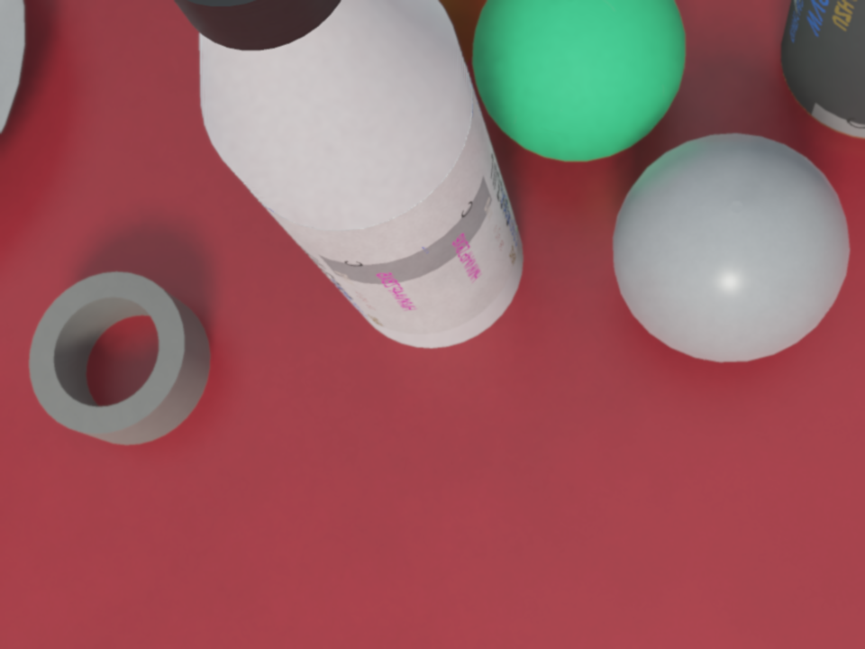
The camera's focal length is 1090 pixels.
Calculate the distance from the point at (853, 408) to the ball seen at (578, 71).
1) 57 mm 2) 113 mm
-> 2
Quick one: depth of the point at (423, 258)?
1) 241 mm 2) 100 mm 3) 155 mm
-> 1
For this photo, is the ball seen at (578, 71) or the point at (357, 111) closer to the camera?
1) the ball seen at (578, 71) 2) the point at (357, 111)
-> 2
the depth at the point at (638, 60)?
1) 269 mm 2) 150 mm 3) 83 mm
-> 1
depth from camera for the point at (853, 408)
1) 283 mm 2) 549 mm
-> 1
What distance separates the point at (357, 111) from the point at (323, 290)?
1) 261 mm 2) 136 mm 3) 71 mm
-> 2
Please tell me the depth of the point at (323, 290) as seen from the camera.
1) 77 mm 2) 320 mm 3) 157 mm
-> 2
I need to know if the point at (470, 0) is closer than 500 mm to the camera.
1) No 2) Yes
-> 2
